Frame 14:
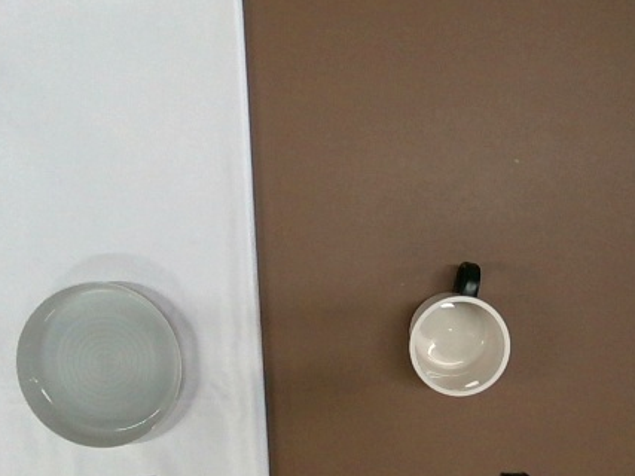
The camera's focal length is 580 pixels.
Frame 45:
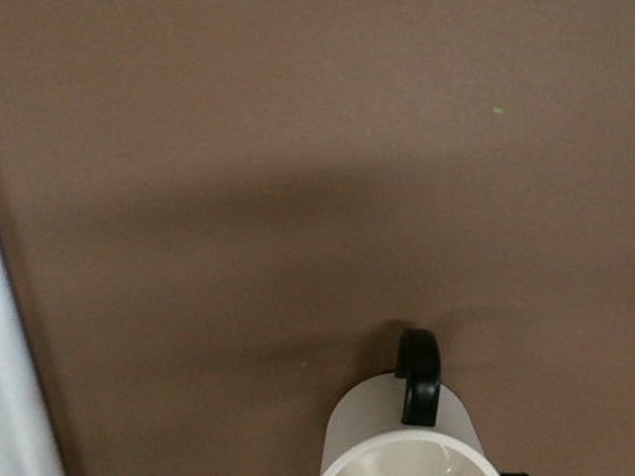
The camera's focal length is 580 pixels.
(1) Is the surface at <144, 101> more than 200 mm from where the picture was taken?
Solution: Yes
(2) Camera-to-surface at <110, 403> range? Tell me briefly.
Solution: The surface at <110, 403> sits about 357 mm away.
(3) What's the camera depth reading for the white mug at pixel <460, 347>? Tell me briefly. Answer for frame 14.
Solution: Somewhere near 610 mm.
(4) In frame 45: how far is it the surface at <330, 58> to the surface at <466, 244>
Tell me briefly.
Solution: About 126 mm.
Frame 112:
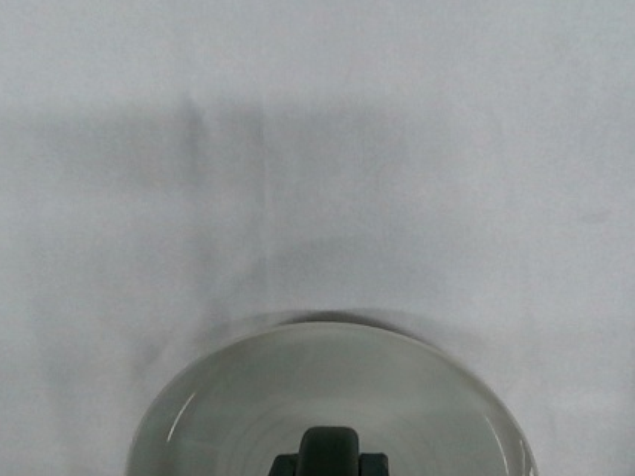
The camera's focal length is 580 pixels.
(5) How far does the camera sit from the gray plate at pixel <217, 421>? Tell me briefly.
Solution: I'd say 253 mm.
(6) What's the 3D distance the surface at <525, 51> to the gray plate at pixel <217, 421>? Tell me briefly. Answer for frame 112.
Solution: About 198 mm, straight-line.
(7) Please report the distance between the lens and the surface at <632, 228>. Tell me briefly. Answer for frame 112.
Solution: About 220 mm.
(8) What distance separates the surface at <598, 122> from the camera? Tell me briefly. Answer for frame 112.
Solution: About 213 mm from the camera.
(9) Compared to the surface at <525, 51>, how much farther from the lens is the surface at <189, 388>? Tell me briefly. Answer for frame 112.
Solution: About 38 mm.
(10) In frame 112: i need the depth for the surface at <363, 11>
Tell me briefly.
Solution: Looks like 216 mm.
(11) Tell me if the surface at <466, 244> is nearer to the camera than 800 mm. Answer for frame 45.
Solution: Yes
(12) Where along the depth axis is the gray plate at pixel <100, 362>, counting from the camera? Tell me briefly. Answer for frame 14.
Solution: It's 656 mm away.
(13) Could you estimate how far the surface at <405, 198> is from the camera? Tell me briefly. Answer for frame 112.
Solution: I'd say 230 mm.
